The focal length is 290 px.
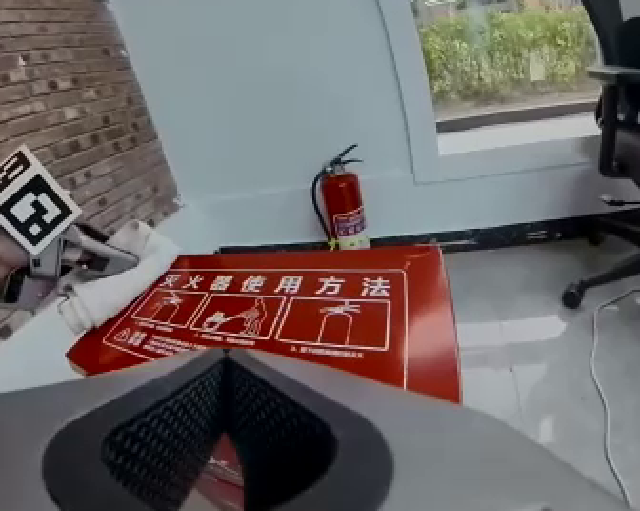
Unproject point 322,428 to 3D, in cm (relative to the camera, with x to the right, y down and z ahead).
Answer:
(0.3, 4.5, 7.4)

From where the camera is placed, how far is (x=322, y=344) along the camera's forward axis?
21.8cm

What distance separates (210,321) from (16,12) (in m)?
1.22

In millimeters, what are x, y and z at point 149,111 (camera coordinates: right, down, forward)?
(-761, -663, 1057)

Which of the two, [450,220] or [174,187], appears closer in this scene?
[450,220]

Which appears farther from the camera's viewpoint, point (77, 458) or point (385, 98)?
point (385, 98)

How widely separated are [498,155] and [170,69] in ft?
4.28

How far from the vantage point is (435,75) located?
1.11 metres

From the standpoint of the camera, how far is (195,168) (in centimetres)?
119.0

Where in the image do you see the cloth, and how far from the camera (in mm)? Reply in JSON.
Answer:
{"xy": [105, 286], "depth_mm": 275}

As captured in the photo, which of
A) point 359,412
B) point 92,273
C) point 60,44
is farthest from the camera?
point 60,44

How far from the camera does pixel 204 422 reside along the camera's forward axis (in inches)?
3.69

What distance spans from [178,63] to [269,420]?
1299 mm

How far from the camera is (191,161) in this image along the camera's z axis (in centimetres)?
116.9

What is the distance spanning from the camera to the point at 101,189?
84.6cm

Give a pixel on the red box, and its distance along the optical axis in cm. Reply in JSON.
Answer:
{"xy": [284, 315], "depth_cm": 24.7}

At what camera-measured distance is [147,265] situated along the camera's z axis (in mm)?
308

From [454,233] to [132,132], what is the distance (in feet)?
4.51

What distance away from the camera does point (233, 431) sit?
10.3cm
